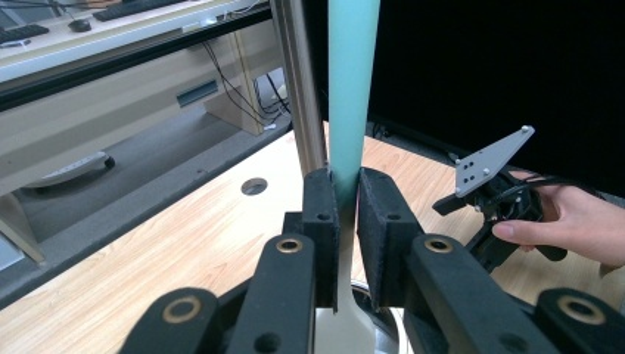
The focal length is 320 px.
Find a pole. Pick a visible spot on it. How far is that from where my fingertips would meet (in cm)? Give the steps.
Where the fingertips would meet: pixel (339, 198), depth ~ 11.4 cm
Pole: pixel (298, 89), depth ~ 17.3 cm
Ahead = object depth - fingertip depth = 17.3 - 11.4 = 5.9 cm
Right of the fingertips ~ -1.7 cm
Down from the fingertips ~ -5.5 cm
Distance = sqrt(ahead**2 + right**2 + down**2) = sqrt(5.9**2 + (-1.7)**2 + (-5.5)**2) = 8.2 cm
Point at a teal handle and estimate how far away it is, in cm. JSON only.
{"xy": [353, 89], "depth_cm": 8.3}
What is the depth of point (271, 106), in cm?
203.2
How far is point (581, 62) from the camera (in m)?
0.846
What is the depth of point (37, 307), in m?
0.442
